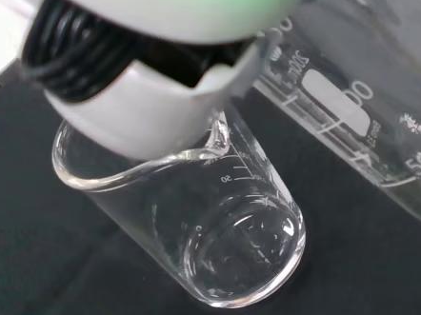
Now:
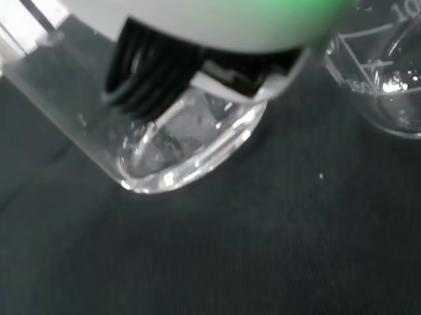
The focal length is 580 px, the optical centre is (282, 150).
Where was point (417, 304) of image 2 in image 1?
out of view
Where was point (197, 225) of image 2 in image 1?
out of view
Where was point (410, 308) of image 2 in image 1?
out of view
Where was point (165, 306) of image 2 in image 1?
out of view
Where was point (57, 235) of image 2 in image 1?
out of view
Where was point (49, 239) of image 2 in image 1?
out of view
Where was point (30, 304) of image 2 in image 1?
out of view
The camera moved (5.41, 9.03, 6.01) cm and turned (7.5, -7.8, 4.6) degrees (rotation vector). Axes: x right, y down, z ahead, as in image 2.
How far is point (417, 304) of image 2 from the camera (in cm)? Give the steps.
Same point in image 1: out of view, so can't triangulate
Depth ≈ 10.8 cm
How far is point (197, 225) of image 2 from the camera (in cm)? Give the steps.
Same point in image 1: out of view, so can't triangulate
Depth ≈ 16.3 cm
